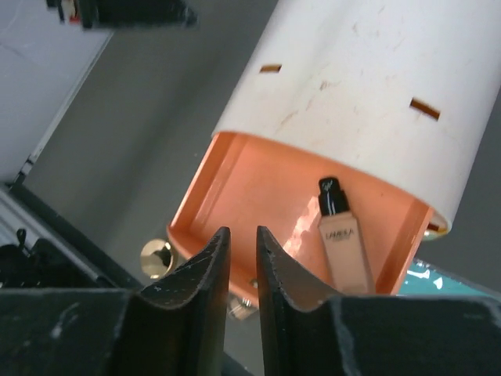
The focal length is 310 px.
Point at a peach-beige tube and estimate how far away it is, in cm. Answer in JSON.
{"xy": [340, 243], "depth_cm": 23.5}
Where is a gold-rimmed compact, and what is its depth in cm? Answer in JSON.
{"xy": [156, 257], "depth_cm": 45.0}
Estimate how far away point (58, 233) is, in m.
0.57
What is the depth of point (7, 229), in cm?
60.7
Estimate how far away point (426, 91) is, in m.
0.20
